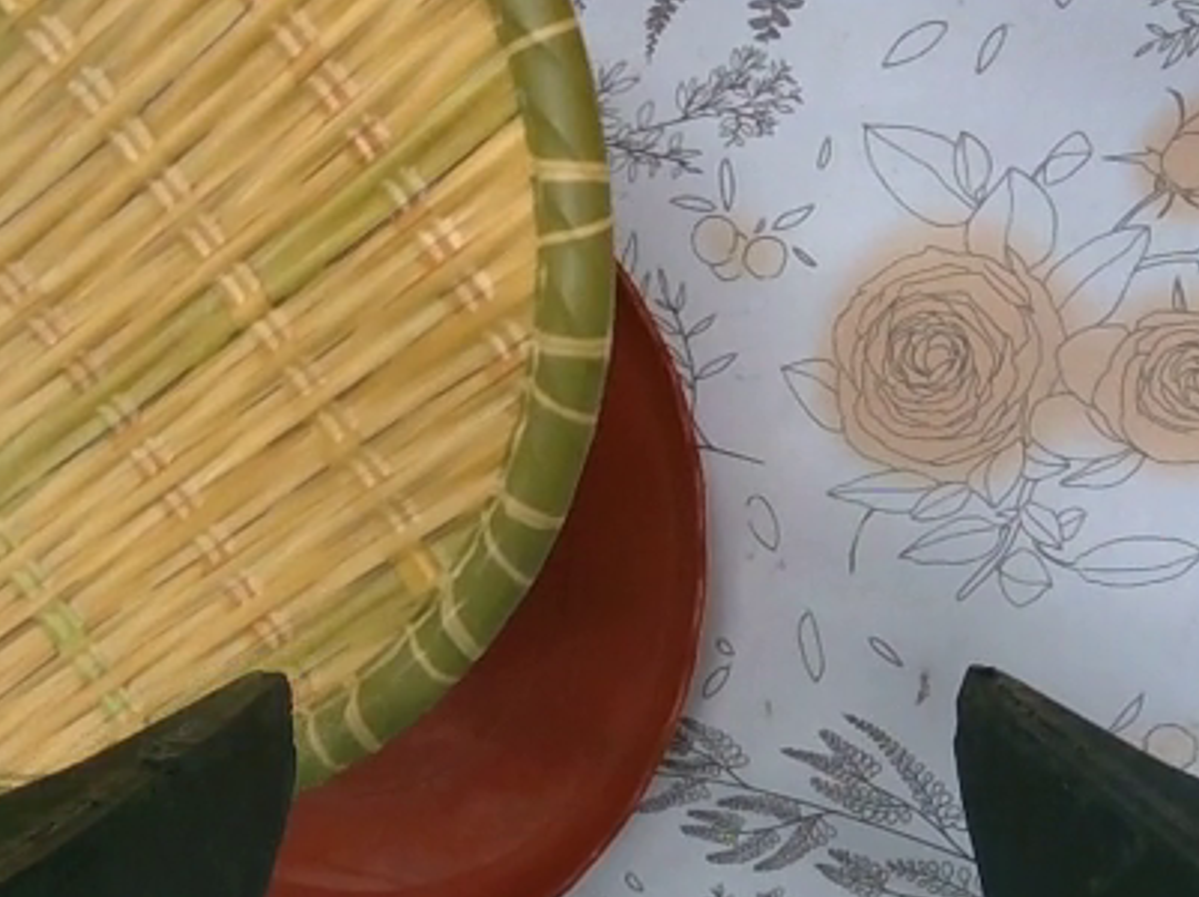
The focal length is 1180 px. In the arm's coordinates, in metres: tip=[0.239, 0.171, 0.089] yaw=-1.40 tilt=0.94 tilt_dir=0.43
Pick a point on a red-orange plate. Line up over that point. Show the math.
Red-orange plate: at (545, 746)
Going straight down, the gripper lands at: (761, 659)
Offset right in the image ~ -0.043 m
Offset up in the image ~ -0.019 m
Image right, in the arm's axes = (cos(yaw), sin(yaw)) = (cos(-1.40), sin(-1.40)) = (0.170, -0.985)
Image up, in the arm's axes = (-sin(yaw), cos(yaw)) = (0.985, 0.170)
Move = offset right * image right + offset up * image up = -0.043 * (0.170, -0.985) + (-0.019) * (0.985, 0.170) = (-0.026, 0.039) m
Target = tip + move = (0.239, 0.171) + (-0.026, 0.039) = (0.213, 0.210) m
Distance to move = sqrt((-0.026)**2 + 0.039**2) = 0.047 m
Lined up before moving (within 0.02 m)? 0.047 >= 0.02, so no
